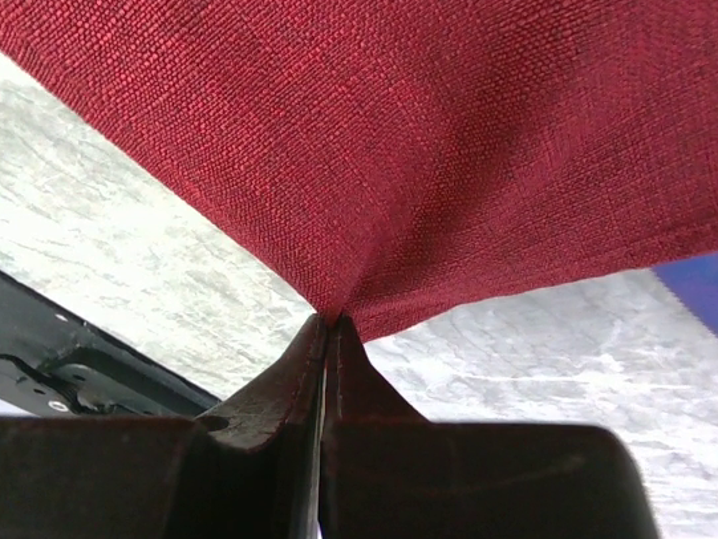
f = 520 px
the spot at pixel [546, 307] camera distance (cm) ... 17
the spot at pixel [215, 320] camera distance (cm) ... 20
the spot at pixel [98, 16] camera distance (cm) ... 10
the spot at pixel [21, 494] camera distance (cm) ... 3
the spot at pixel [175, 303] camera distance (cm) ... 19
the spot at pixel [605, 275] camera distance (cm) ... 15
